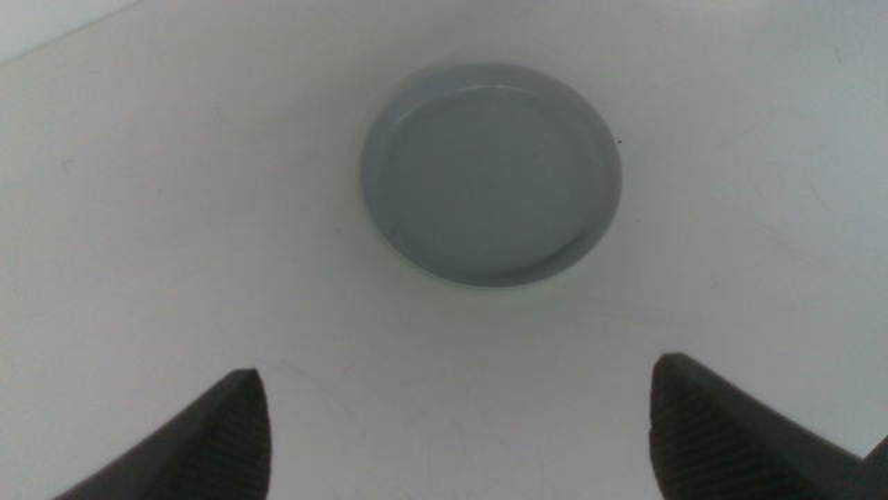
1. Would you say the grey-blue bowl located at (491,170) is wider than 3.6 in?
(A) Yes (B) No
A
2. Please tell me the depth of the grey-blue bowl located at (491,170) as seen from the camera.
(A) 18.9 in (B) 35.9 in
A
